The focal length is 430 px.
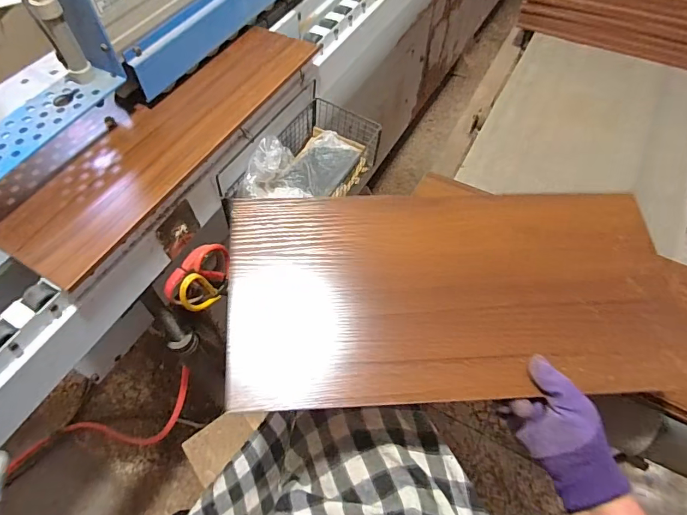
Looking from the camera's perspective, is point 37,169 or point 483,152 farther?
point 483,152

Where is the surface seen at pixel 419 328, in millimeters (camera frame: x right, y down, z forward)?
(82, 76, 468)

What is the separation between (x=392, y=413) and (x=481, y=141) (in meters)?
0.591

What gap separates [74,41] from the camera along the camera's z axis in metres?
0.500

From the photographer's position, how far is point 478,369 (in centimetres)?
44.9

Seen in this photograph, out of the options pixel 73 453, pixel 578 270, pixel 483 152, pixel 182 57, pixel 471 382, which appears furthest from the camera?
pixel 73 453

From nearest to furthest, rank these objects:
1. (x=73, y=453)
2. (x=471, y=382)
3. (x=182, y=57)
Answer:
(x=471, y=382) < (x=182, y=57) < (x=73, y=453)

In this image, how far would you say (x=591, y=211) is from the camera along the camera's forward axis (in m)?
0.526

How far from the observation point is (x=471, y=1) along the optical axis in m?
1.837

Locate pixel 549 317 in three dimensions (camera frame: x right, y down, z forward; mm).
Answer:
(225, 66, 478)

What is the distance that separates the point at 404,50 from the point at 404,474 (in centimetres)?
127.7

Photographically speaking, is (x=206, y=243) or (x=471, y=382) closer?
(x=471, y=382)

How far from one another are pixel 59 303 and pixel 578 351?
552mm

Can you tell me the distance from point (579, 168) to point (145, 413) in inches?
51.66

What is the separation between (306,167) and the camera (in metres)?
0.696

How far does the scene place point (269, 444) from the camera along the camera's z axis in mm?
663

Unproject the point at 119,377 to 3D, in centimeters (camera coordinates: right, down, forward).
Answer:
(-69.8, 37.3, 131.1)

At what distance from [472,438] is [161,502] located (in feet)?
2.888

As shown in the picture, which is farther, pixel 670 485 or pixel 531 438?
pixel 670 485

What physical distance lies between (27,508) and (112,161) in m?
1.127

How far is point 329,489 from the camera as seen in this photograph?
0.530m

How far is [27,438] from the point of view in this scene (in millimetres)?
1262

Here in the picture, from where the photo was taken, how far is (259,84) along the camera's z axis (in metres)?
0.618
